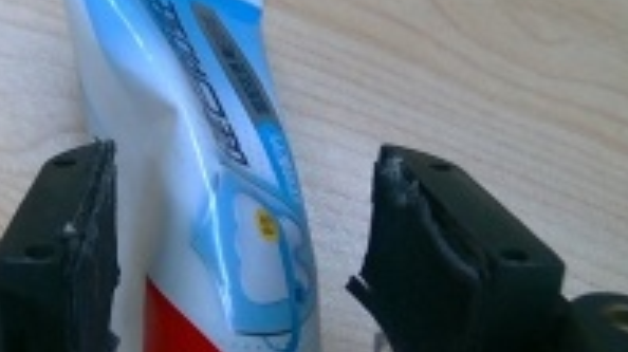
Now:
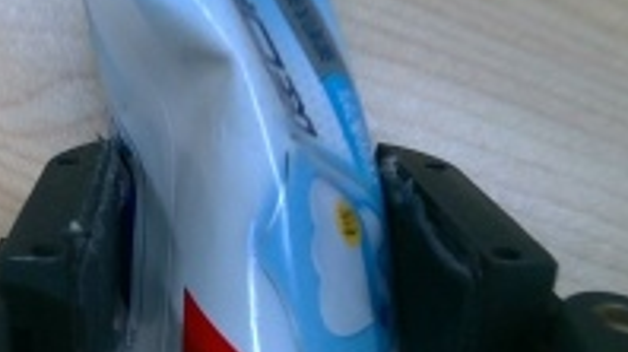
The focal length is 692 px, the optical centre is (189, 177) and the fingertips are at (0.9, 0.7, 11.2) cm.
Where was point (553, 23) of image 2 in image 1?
[446, 92]
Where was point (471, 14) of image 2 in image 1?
[382, 84]
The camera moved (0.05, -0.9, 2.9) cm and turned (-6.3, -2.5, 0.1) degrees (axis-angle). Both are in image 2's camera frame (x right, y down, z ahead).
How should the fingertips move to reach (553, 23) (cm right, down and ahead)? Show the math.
Match in image 1: (446, 92)
Lens distortion: small
Corrected for the turn = (446, 92) rotated by (6.3, 2.5, -0.1) degrees = (486, 11)
Parallax in x = 486 - 553 = -67 px
Pixels from centre = 486 - 189 = 297 px
Depth = (focal length * move right - pixels from centre * move ahead) / parallax = (692 * 0.05 - 297 * 2.9) / (-67) = (34.6 - 861.3) / (-67) = -826.7 / (-67) = 12.3 cm
Right of the camera = (x - centre x) * depth / focal length = (553 - 189) * 12.3 / 692 = 6.5 cm
Down from the camera = (y - centre y) * depth / focal length = (23 - 177) * 12.3 / 692 = -2.7 cm
Offset = (right, down, depth) - fingertips = (6.5, -2.7, 12.3) - (0.9, 0.7, 11.2) = (5.6, -3.4, 1.1) cm
Would the fingertips close on that exact spot? no
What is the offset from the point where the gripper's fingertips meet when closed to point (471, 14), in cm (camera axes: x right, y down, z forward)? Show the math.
Match in image 1: (382, 84)
Lens distortion: small
Corrected for the turn = (382, 84) rotated by (6.3, 2.5, -0.1) degrees = (419, 3)
Parallax in x = 419 - 471 = -52 px
Pixels from centre = 419 - 189 = 230 px
Depth = (focal length * move right - pixels from centre * move ahead) / parallax = (692 * 0.05 - 230 * 2.9) / (-52) = (34.6 - 667) / (-52) = -632.4 / (-52) = 12.2 cm
Right of the camera = (x - centre x) * depth / focal length = (471 - 189) * 12.2 / 692 = 5.0 cm
Down from the camera = (y - centre y) * depth / focal length = (14 - 177) * 12.2 / 692 = -2.9 cm
Offset = (right, down, depth) - fingertips = (5.0, -2.9, 12.2) - (0.9, 0.7, 11.2) = (4.1, -3.6, 1.0) cm
Would the fingertips close on that exact spot? no
